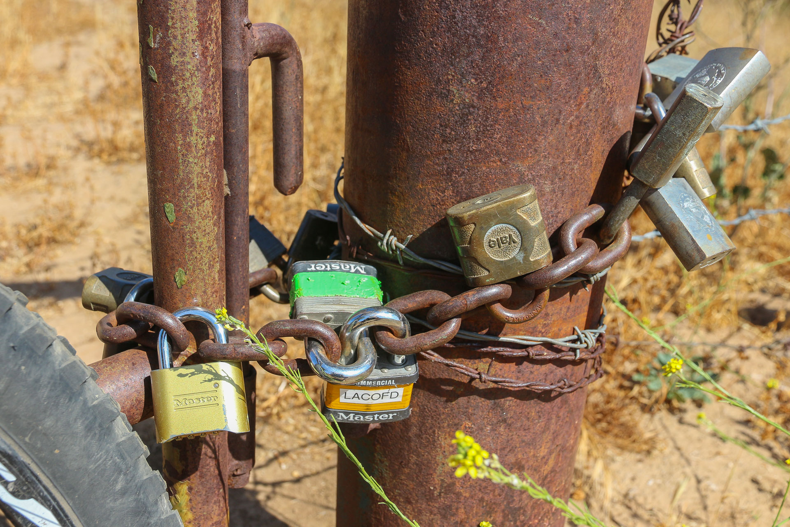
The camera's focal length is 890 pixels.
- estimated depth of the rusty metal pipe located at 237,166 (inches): 20
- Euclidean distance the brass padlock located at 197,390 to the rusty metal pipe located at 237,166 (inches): 5
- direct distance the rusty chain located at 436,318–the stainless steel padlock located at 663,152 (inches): 6
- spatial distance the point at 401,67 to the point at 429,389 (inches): 8
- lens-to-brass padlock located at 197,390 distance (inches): 19
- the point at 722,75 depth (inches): 20
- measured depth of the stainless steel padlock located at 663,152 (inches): 19
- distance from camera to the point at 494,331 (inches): 21
